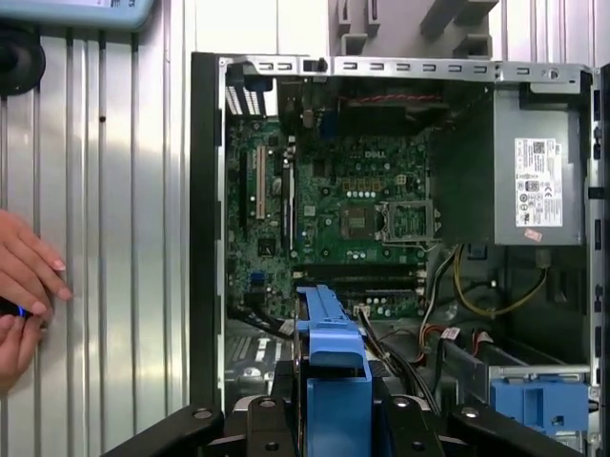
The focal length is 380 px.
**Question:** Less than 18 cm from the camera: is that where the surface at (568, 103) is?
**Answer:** No

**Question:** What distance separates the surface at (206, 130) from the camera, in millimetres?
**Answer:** Maybe 302 mm.

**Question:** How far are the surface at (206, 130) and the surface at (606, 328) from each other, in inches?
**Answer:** That's roughly 14.8 in.

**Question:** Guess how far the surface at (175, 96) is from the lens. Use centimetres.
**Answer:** Its depth is about 47.5 cm.

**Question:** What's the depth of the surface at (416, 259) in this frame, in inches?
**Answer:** Looks like 18.4 in.

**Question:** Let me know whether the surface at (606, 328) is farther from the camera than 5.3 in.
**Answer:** Yes

